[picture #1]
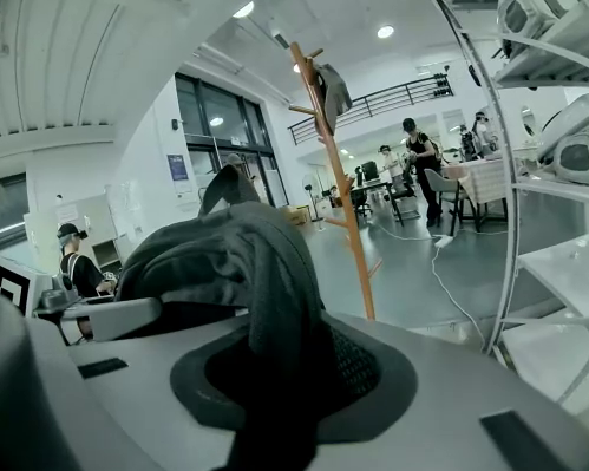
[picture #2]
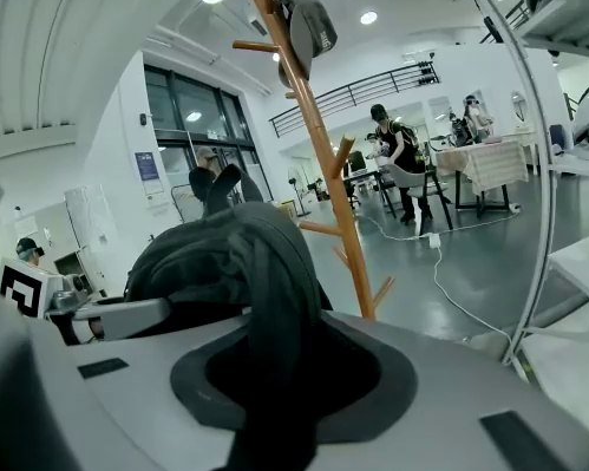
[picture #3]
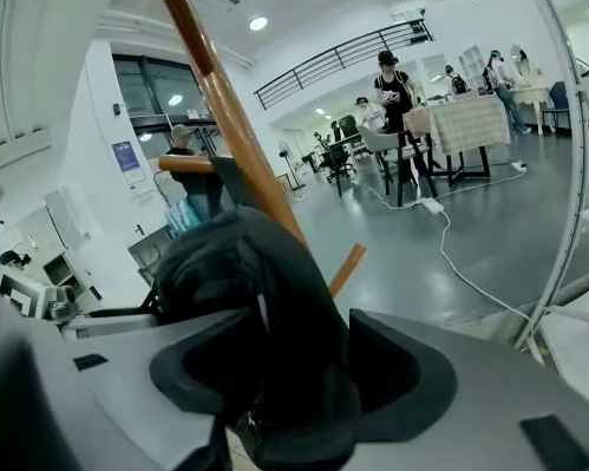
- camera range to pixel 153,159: 2.4 meters
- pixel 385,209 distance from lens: 1.6 meters
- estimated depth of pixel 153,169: 2.2 meters
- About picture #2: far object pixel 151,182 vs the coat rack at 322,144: pixel 151,182
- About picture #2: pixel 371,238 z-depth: 2.1 meters
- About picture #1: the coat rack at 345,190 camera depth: 0.5 meters
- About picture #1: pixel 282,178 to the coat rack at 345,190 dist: 5.3 meters
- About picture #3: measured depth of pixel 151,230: 2.1 meters
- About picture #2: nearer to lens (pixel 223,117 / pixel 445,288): pixel 445,288
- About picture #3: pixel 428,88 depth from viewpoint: 3.4 meters
